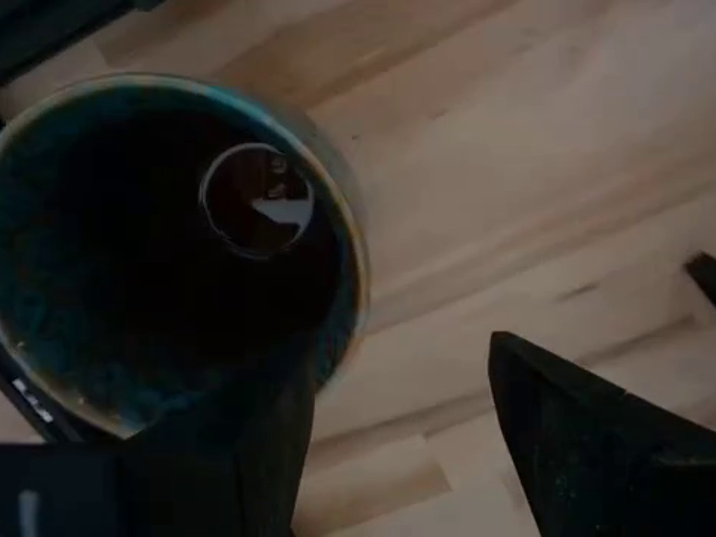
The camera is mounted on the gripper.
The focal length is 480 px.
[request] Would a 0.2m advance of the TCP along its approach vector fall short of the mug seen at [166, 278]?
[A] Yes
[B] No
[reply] B
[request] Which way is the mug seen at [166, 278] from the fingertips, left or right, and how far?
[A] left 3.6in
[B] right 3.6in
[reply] A
